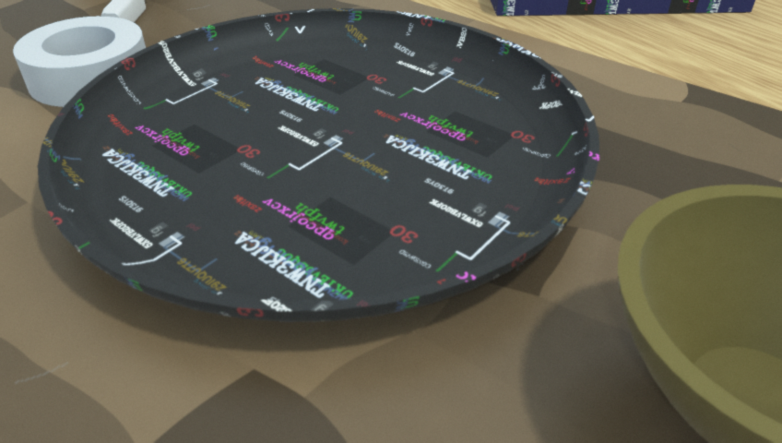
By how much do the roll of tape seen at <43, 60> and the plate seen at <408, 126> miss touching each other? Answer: 0.6 cm
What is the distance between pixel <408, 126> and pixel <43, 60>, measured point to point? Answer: 16.2 cm
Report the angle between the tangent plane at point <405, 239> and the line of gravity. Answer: 90°
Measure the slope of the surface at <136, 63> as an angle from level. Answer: 77°
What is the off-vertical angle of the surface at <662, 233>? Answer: 17°
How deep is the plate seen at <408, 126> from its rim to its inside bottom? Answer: 1.5 cm
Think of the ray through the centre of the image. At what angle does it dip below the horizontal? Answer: 40°
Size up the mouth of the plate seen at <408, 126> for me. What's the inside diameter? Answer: 19.7 cm
